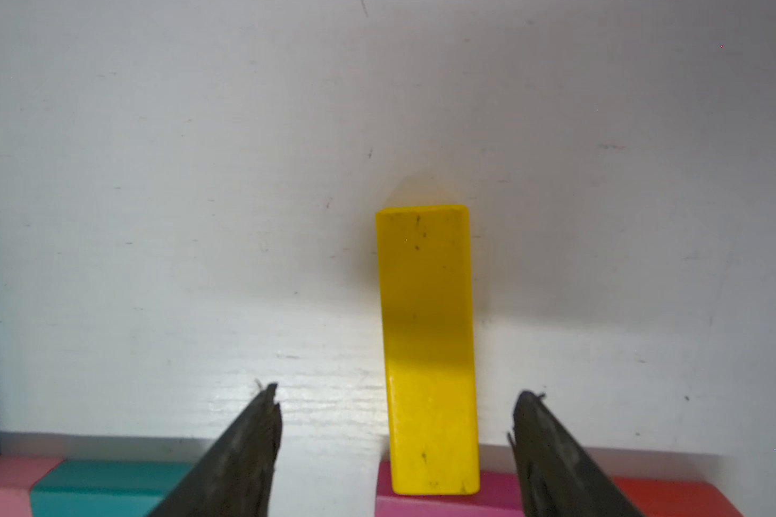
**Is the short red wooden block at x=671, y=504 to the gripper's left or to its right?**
right

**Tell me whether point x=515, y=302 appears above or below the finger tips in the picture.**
above

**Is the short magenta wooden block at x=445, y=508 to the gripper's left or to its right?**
right

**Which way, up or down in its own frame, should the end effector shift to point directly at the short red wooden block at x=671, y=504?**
down

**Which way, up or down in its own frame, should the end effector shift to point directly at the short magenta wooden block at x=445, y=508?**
down

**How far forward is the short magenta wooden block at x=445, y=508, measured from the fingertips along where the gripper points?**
approximately 0.5 centimetres

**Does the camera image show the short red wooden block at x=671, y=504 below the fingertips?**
yes

